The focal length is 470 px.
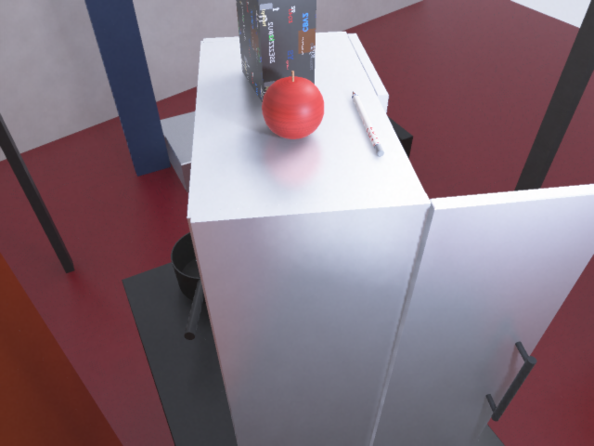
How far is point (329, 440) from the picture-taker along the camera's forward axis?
0.761m

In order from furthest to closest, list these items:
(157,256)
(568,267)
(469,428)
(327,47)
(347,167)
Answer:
(157,256) > (469,428) > (327,47) > (568,267) > (347,167)

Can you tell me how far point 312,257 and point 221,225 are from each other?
0.319 ft

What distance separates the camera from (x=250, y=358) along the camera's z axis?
22.24 inches

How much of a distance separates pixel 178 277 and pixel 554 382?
1.692 m

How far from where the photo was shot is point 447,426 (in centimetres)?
76.6

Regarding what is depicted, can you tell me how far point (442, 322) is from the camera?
1.803ft

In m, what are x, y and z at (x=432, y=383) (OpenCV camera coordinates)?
(0.189, 0.222, 0.652)

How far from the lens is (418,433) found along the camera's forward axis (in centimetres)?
76.8

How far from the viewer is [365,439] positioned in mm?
773

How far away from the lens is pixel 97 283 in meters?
2.360

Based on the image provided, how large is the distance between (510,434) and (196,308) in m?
1.463

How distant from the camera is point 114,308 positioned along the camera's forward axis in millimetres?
2248

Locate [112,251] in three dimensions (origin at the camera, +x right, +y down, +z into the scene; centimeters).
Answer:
(-98.9, 15.2, 252.3)

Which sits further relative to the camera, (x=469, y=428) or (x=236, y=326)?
(x=469, y=428)

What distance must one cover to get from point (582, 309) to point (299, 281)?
2.246 meters

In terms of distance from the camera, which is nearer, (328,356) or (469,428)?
(328,356)

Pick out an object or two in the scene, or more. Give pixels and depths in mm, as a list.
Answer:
- pen [368, 125]: 506 mm
